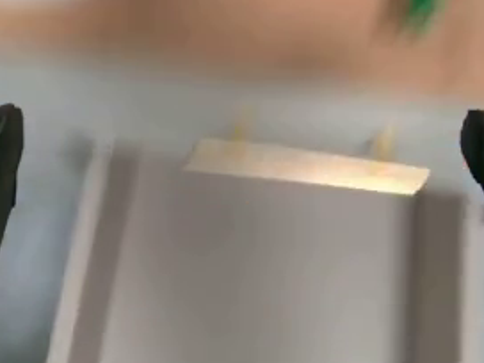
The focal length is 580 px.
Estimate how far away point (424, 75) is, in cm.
26.9
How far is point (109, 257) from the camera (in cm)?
59.6
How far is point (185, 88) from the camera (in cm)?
30.3
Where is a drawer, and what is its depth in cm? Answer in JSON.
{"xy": [267, 328], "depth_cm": 63.7}
